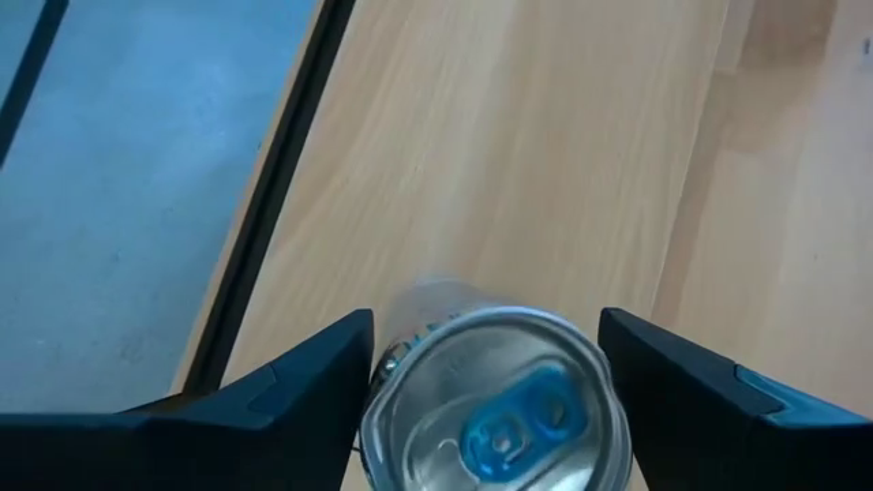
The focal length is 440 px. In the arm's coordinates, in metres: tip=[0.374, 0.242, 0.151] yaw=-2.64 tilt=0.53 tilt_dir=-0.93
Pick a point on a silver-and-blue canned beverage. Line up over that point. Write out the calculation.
Silver-and-blue canned beverage: at (495, 415)
Where the gripper would land: (481, 327)
Offset right in the image ≈ 0.002 m
Offset up in the image ≈ -0.018 m
Image right, in the arm's axes = (cos(yaw), sin(yaw)) = (cos(-2.64), sin(-2.64)) = (-0.877, -0.481)
Image up, in the arm's axes = (-sin(yaw), cos(yaw)) = (0.481, -0.877)
Move = offset right × image right + offset up × image up = 0.002 × (-0.877, -0.481) + (-0.018) × (0.481, -0.877) = (-0.010, 0.015) m
Target = tip + move = (0.374, 0.242) + (-0.010, 0.015) = (0.364, 0.257) m
Distance to move = √((-0.010)² + 0.015²) = 0.018 m
Lined up already (within 0.02 m)? 0.018 < 0.02, so yes
